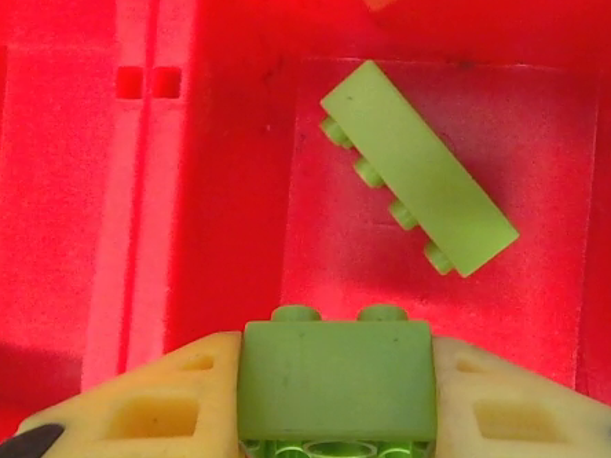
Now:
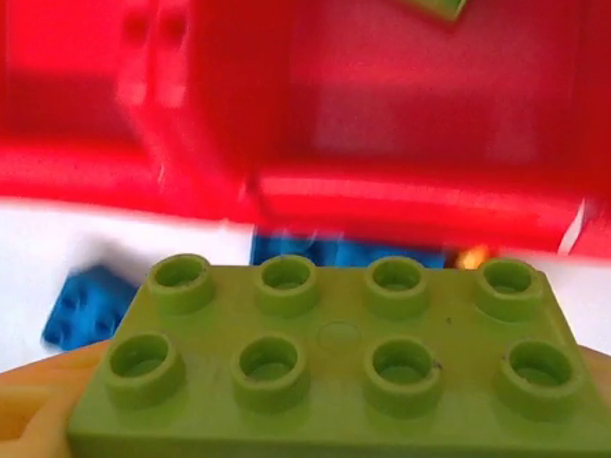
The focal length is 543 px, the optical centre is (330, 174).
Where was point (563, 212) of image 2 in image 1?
out of view
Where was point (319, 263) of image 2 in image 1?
out of view
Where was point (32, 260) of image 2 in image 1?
out of view
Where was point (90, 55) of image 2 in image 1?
[70, 339]
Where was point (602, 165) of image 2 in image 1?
out of view
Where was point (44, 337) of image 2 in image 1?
out of view
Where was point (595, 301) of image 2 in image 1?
out of view
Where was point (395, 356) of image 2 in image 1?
moved
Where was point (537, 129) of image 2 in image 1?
out of view
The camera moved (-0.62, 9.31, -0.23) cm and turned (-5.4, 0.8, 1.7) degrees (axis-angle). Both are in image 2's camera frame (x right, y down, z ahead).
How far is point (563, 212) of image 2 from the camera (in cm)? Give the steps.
In image 1: out of view, so can't triangulate
Depth: about 14.6 cm
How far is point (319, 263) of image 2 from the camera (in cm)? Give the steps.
In image 1: out of view, so can't triangulate
Depth: about 18.3 cm
